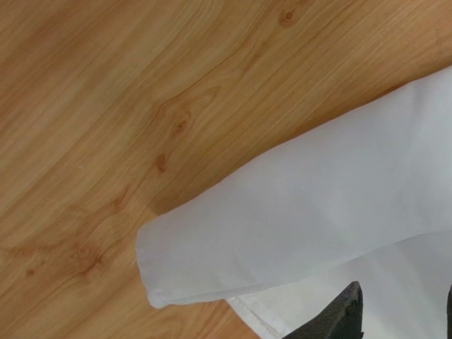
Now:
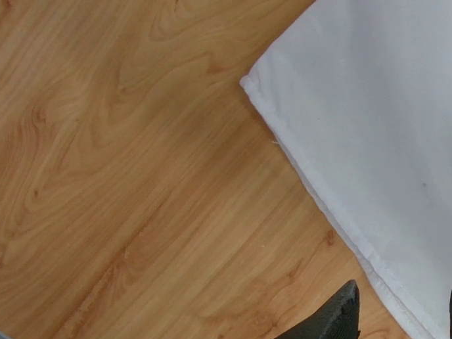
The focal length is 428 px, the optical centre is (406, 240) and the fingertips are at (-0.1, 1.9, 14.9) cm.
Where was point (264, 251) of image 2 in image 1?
[82, 173]
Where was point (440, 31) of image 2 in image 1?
out of view
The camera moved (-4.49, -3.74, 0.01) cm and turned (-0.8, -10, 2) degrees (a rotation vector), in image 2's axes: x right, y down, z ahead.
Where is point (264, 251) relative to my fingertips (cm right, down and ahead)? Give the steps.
In image 1: (82, 173)
Lens distortion: small
Without the rotation = (82, 173) rotated by (0.8, 10, -2) degrees = (184, 183)
Parallax in x = 184 - 264 = -80 px
Pixels from centre = 184 - 406 = -222 px
Depth = (focal length * move right - pixels from centre * move ahead) / parallax = (428 * (-4.49) - (-222) * 0.01) / (-80) = (-1921.72 - (-2.22)) / (-80) = -1919.5 / (-80) = 24.0 cm
Right of the camera = (x - centre x) * depth / focal length = (264 - 406) * 24.0 / 428 = -8.0 cm
Down from the camera = (y - centre y) * depth / focal length = (251 - 240) * 24.0 / 428 = 0.6 cm
Offset = (right, down, depth) - fingertips = (-8.0, 0.6, 24.0) - (-0.1, 1.9, 14.9) = (-7.9, -1.3, 9.1) cm
Between the fingers? no
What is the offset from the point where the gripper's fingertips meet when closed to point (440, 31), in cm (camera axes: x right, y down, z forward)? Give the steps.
In image 1: out of view, so can't triangulate
Depth ≈ 19.9 cm
Right of the camera = (x - centre x) * depth / focal length = (440 - 406) * 19.9 / 428 = 1.6 cm
Down from the camera = (y - centre y) * depth / focal length = (31 - 240) * 19.9 / 428 = -9.7 cm
Offset = (right, down, depth) - fingertips = (1.6, -9.7, 19.9) - (-0.1, 1.9, 14.9) = (1.7, -11.6, 5.0) cm
Between the fingers? no
